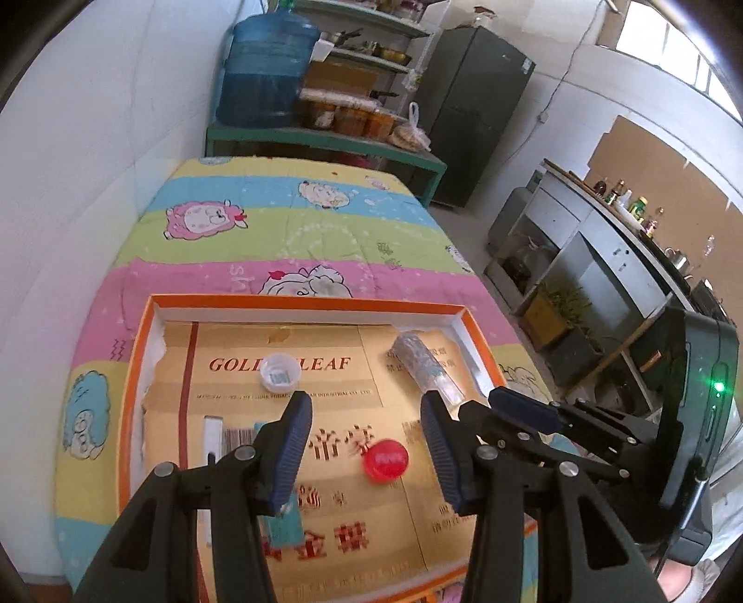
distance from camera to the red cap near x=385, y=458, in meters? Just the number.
0.18
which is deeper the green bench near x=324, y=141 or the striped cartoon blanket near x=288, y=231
green bench
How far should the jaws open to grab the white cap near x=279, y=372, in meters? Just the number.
0.03
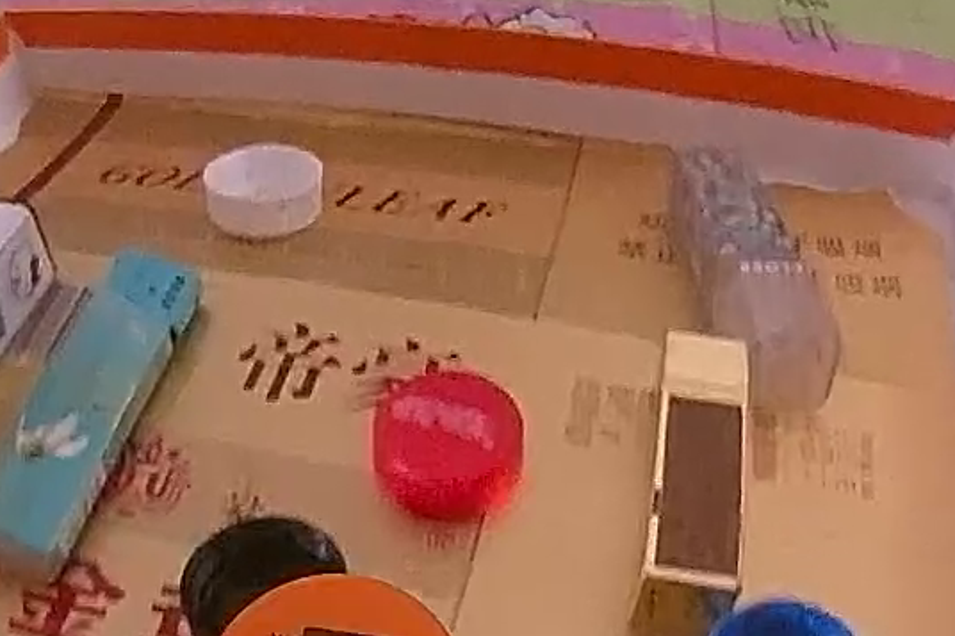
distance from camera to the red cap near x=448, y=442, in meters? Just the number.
0.21
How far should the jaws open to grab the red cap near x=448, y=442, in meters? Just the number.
0.03
